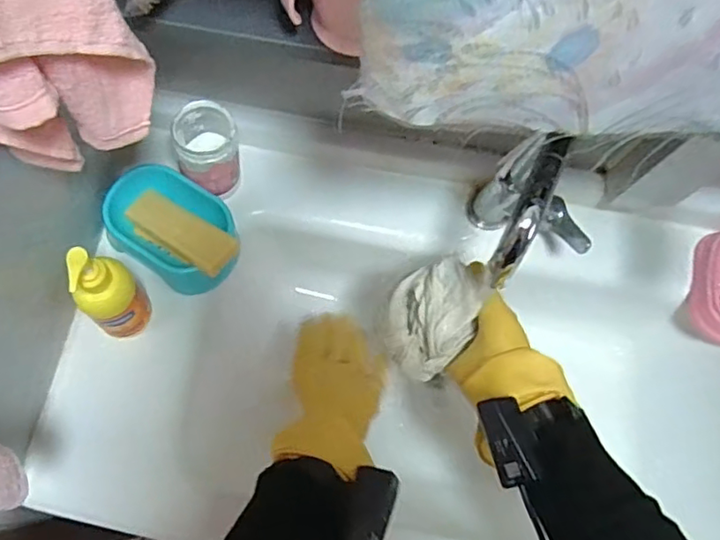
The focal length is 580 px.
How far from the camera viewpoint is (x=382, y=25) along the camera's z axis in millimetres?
303

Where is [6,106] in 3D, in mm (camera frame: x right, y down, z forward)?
(-203, -94, 307)

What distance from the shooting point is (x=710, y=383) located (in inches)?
30.06

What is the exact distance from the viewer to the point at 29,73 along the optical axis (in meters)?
0.308

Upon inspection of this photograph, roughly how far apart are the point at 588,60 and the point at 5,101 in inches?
12.44

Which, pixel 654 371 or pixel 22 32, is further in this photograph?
pixel 654 371

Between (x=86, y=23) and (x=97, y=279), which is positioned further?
(x=97, y=279)

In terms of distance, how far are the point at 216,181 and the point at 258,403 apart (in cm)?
28.6

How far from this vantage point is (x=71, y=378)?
612 millimetres

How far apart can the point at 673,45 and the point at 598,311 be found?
52.7 centimetres

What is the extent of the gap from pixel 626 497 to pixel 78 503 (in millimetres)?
510

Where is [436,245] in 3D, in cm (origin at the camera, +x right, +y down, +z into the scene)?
(8.7, -2.9, 74.3)

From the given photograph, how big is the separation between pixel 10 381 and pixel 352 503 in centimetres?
33.7

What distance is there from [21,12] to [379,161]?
509 millimetres

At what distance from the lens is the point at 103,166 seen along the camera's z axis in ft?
2.014

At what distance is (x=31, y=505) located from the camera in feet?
1.764

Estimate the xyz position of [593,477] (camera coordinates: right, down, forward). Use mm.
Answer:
(178, 165, 494)

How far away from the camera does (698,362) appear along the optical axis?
770 millimetres

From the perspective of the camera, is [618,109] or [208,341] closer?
[618,109]

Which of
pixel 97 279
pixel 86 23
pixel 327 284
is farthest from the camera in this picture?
pixel 327 284

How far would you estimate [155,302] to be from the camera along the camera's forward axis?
0.676 metres

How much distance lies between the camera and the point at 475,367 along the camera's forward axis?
22.72 inches

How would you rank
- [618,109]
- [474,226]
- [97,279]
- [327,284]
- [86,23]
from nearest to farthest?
[86,23] → [618,109] → [97,279] → [474,226] → [327,284]
